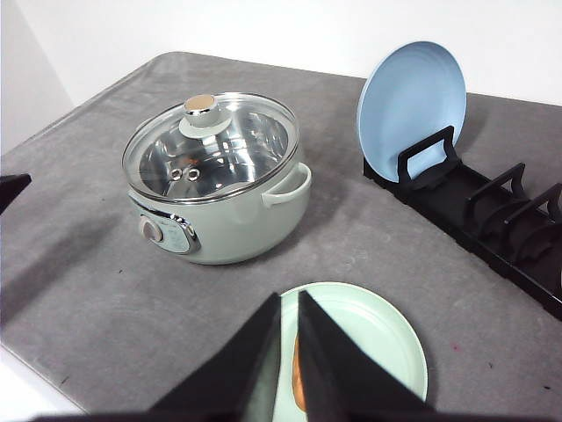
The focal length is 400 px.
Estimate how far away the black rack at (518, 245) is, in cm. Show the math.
Real span ≈ 12.6 cm
Edge pixels: (459, 243), (518, 163)
Apparent span = sqrt((518 - 459)^2 + (243 - 163)^2) = 99 px
Distance from the camera = focal length * real span / apparent span = 400 * 12.6 / 99 = 50.9 cm
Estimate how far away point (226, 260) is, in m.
0.525
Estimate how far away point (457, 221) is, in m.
0.536
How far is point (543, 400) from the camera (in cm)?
39.0
